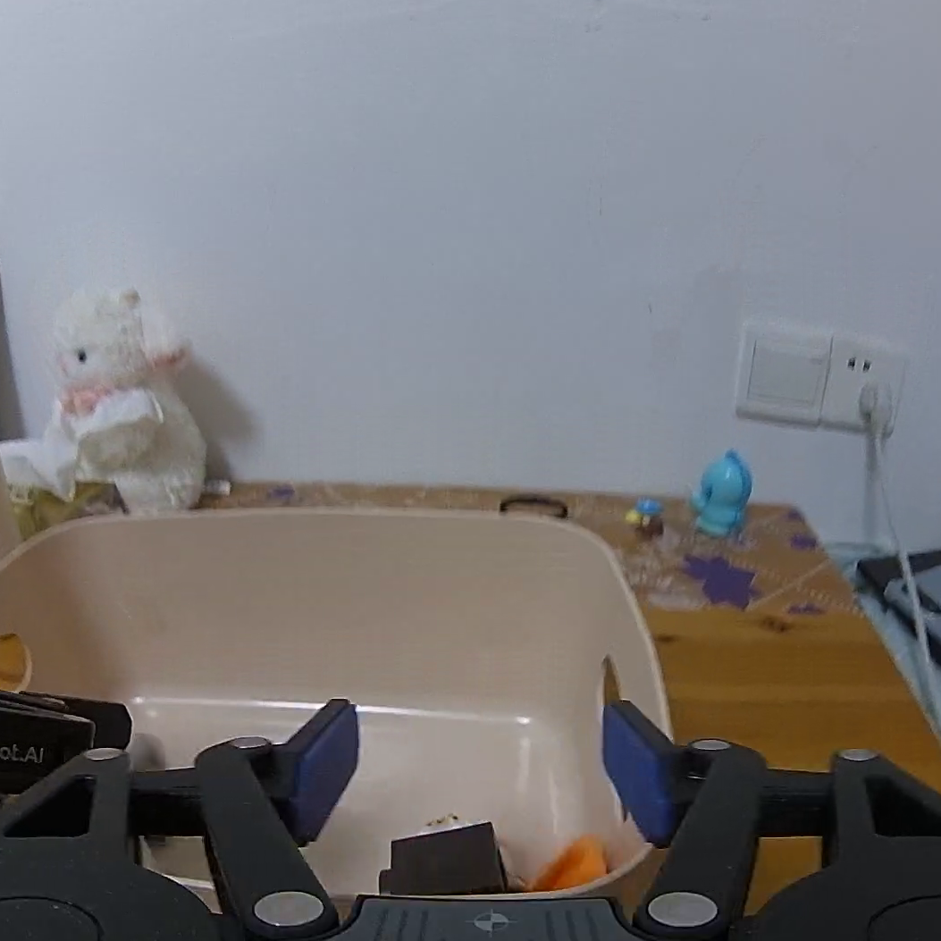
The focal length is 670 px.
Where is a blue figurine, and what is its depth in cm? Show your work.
Location: (719, 503)
Edges: (710, 535), (732, 450)
Size in pixels = √((732 − 710)² + (535 − 450)²) = 88 px
Actual size ≈ 7.5 cm
Depth = focal length × actual size ÷ size in pixels = 670 × 7.5 ÷ 88 = 57.1 cm
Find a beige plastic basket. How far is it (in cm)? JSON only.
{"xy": [472, 636], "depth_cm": 33.2}
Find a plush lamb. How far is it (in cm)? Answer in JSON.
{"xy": [124, 418], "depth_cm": 49.0}
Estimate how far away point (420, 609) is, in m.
0.33
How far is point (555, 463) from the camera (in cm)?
61.6
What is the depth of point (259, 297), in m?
0.56
